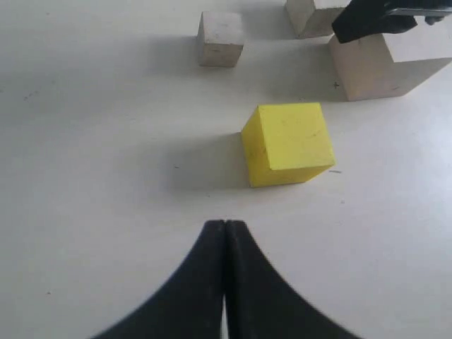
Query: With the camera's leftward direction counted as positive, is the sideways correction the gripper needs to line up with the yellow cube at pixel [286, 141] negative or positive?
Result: negative
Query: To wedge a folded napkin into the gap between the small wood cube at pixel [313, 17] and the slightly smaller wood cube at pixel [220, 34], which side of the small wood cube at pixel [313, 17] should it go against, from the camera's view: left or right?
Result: left
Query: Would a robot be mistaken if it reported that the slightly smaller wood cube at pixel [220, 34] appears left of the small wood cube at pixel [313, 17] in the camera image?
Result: no
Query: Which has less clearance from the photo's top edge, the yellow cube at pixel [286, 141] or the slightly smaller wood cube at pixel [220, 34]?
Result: the slightly smaller wood cube
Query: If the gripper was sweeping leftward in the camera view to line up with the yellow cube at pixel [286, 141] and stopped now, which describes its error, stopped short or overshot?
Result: overshot
